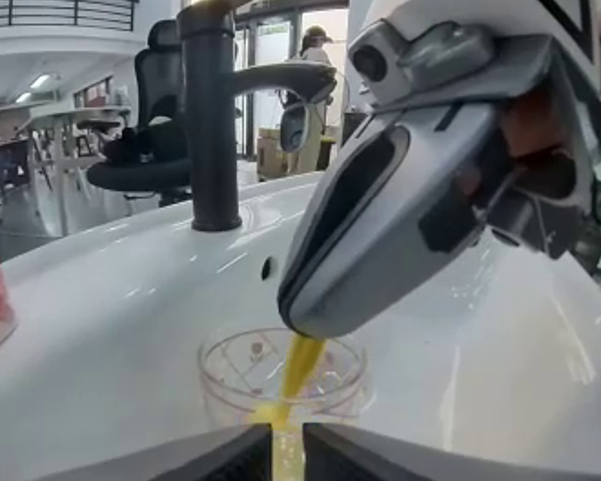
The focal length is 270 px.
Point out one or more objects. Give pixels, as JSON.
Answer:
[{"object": "cup", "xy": [274, 374]}]

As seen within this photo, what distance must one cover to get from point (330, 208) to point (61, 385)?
152 mm

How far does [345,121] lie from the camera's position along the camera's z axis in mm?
2804

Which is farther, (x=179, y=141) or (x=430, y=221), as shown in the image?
(x=179, y=141)

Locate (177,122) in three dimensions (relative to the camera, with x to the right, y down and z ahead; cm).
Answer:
(-50.3, -50.7, 105.8)

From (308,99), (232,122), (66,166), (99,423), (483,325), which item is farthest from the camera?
(66,166)

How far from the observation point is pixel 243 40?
389.5 cm

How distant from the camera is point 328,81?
0.172 meters

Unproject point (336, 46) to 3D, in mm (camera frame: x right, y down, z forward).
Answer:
(505, -2656, 3411)

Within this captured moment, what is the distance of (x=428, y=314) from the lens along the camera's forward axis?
1.048 feet

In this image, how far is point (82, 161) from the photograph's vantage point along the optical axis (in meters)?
1.404

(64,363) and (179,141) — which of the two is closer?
(64,363)

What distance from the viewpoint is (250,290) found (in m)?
0.208

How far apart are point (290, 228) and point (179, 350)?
155 millimetres

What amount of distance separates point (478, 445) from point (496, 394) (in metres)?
0.052

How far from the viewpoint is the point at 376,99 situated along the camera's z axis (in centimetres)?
14.5

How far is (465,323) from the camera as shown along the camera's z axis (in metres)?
0.288

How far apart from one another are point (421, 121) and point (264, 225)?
6.64 inches
